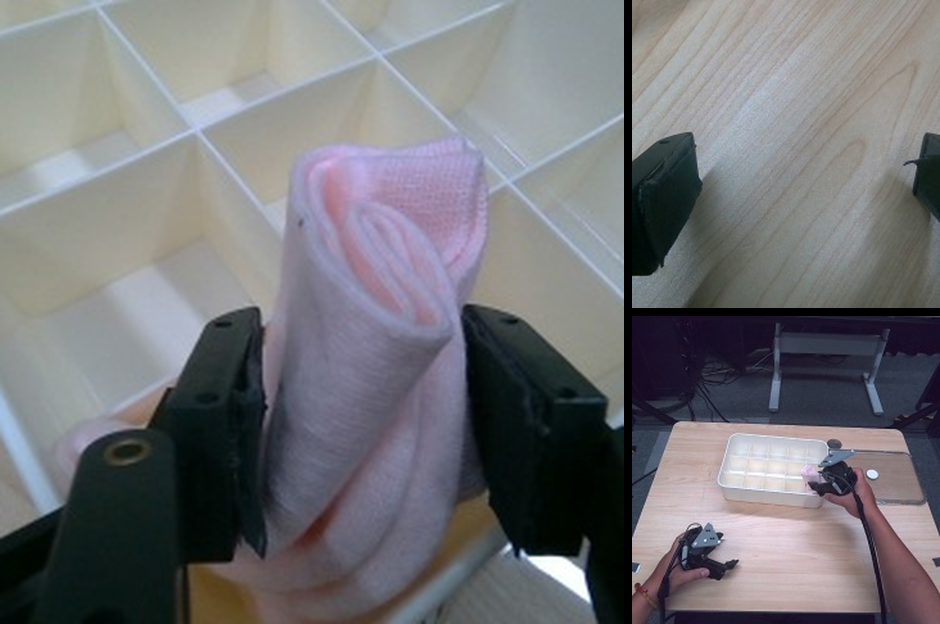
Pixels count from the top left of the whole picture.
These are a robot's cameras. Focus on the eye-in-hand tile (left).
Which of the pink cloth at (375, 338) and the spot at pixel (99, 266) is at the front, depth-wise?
the pink cloth at (375, 338)
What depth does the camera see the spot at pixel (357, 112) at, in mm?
185 millimeters
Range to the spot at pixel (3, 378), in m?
0.093 meters
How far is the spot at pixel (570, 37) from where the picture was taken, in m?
0.184 meters
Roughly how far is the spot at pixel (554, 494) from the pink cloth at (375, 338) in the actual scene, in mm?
30 millimeters
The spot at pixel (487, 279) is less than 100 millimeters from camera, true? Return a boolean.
false
